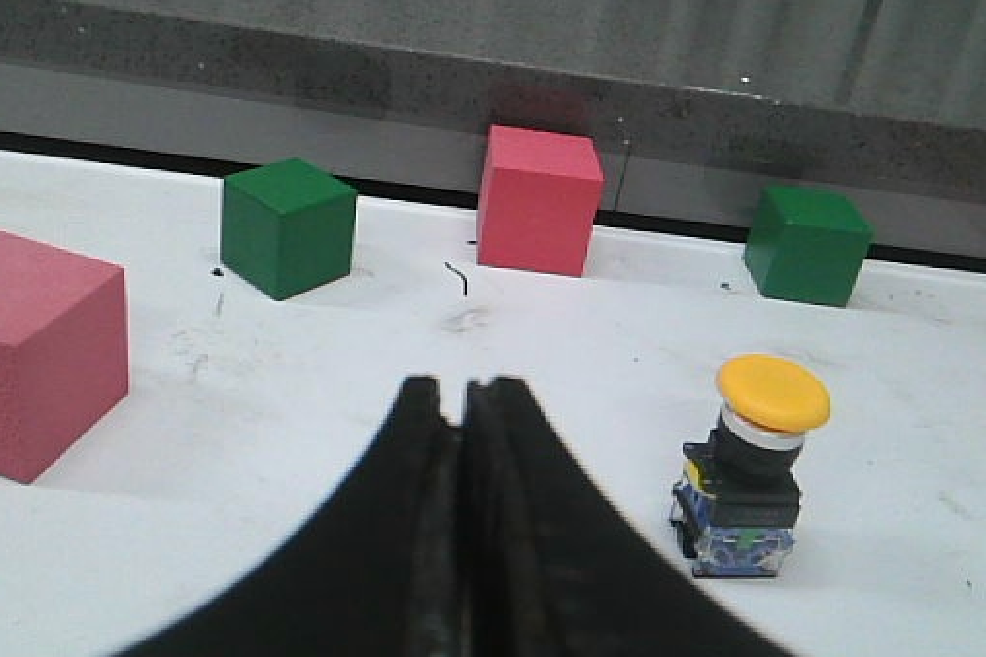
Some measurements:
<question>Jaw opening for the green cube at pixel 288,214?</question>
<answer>2.5 inches</answer>
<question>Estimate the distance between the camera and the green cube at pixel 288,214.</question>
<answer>17.5 inches</answer>
